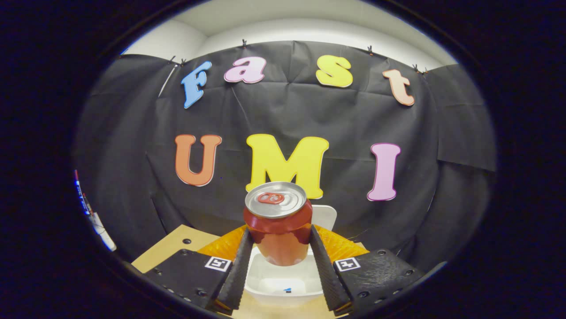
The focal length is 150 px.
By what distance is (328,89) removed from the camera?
54.4 cm

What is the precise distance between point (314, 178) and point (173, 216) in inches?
36.28

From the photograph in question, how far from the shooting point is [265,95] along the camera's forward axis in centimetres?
57.5

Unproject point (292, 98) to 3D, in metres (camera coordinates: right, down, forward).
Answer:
(0.036, -0.333, 0.569)

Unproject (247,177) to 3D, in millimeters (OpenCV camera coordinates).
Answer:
(-163, 67, 611)

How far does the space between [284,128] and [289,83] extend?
258 mm

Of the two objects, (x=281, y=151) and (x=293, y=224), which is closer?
(x=293, y=224)

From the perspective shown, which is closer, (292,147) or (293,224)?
(293,224)

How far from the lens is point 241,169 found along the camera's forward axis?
0.610 meters

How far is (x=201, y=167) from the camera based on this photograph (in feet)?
2.004

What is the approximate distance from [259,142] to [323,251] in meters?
0.553

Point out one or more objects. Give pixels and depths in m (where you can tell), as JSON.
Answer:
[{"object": "can", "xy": [277, 221], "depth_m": 0.101}, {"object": "open bin", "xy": [283, 281]}]

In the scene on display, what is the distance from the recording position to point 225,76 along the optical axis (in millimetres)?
573

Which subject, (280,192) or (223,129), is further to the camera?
(223,129)

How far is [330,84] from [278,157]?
1.512 ft

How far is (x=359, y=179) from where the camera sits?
550 mm

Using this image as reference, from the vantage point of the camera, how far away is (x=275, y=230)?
0.099 metres

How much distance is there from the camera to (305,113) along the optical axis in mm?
568
